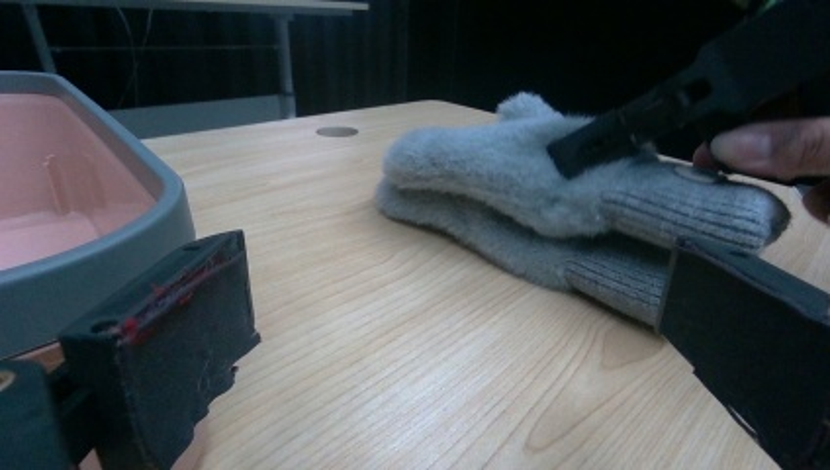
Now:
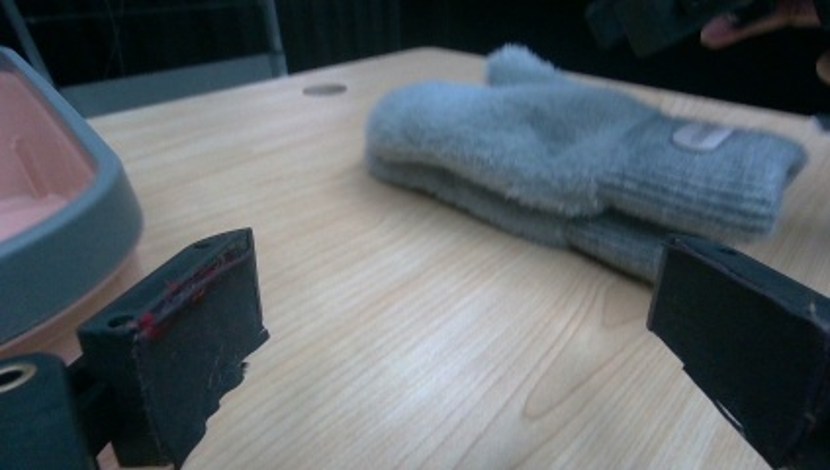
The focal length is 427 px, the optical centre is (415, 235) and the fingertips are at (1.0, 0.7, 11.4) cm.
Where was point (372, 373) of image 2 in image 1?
[382, 399]
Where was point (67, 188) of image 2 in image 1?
[93, 206]
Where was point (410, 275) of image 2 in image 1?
[418, 308]
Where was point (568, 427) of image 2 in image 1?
[570, 461]
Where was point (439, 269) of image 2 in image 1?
[446, 304]
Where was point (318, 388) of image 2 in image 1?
[328, 410]
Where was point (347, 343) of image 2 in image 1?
[357, 370]
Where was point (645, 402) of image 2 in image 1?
[642, 441]
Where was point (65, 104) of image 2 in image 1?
[119, 126]
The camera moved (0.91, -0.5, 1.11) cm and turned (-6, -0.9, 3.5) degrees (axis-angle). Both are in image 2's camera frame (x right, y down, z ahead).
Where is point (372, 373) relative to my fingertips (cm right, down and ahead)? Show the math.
In image 1: (382, 399)
Lens distortion: small
Corrected for the turn = (382, 399) rotated by (6, 0.9, -3.5) degrees = (398, 351)
Shift in x = 398 - 372 = 26 px
Pixels from centre = 398 - 415 = -17 px
Depth = (focal length * move right - pixels from centre * move ahead) / shift = (427 * 0.91 - (-17) * 1.11) / 26 = (388.57 - (-18.87)) / 26 = 407.44 / 26 = 15.7 cm
Right of the camera = (x - centre x) * depth / focal length = (372 - 415) * 15.7 / 427 = -1.6 cm
Down from the camera = (y - centre y) * depth / focal length = (373 - 235) * 15.7 / 427 = 5.1 cm
Offset = (right, down, depth) - fingertips = (-1.6, 5.1, 15.7) - (1.0, 0.7, 11.4) = (-2.6, 4.4, 4.3) cm
Would closing now pinch that exact spot? no
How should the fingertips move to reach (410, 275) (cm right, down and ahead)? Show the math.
In image 1: (418, 308)
Lens distortion: small
Corrected for the turn = (418, 308) rotated by (6, 0.9, -3.5) degrees = (428, 262)
Shift in x = 428 - 410 = 18 px
Pixels from centre = 428 - 415 = 13 px
Depth = (focal length * move right - pixels from centre * move ahead) / shift = (427 * 0.91 - 13 * 1.11) / 18 = (388.57 - 14.43) / 18 = 374.14 / 18 = 20.8 cm
Right of the camera = (x - centre x) * depth / focal length = (410 - 415) * 20.8 / 427 = -0.2 cm
Down from the camera = (y - centre y) * depth / focal length = (275 - 235) * 20.8 / 427 = 1.9 cm
Offset = (right, down, depth) - fingertips = (-0.2, 1.9, 20.8) - (1.0, 0.7, 11.4) = (-1.2, 1.2, 9.4) cm
Would closing now pinch that exact spot? no
